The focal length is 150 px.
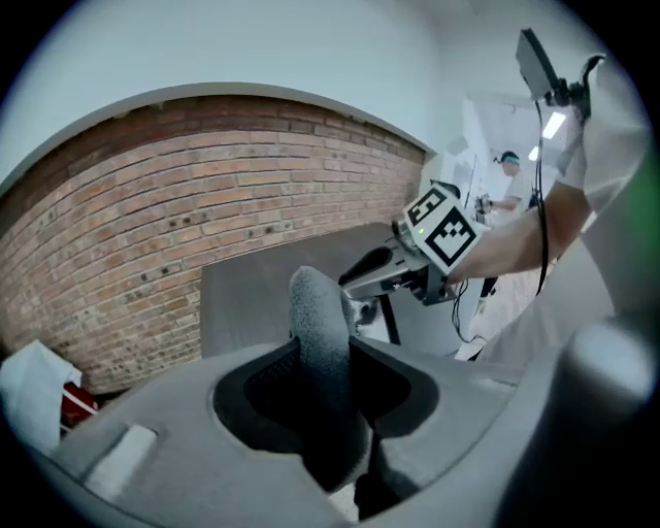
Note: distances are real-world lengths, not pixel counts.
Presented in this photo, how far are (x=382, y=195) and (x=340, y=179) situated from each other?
0.443m

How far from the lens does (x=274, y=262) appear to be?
641 mm

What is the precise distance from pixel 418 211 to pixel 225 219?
70.3 centimetres

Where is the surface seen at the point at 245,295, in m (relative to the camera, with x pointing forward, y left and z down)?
(0.463, 0.266, 0.109)

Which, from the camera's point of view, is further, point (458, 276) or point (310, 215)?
point (310, 215)

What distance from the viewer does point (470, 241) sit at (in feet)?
0.460

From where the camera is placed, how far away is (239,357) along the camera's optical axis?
2.80 inches

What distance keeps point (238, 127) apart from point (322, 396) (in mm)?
807

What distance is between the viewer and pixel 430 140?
100.4 centimetres

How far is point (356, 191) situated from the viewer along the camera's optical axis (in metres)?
0.957

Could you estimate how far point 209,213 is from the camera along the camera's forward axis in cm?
54.0

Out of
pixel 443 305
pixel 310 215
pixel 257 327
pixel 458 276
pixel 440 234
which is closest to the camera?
pixel 440 234

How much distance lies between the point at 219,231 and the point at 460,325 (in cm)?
94.2

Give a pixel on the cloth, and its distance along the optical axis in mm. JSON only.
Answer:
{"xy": [315, 310], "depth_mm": 101}

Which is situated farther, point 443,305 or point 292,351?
point 443,305

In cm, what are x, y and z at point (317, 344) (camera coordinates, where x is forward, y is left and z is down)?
(8.9, 0.7, 5.2)

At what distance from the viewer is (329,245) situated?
0.792 m

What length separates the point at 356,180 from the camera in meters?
0.920
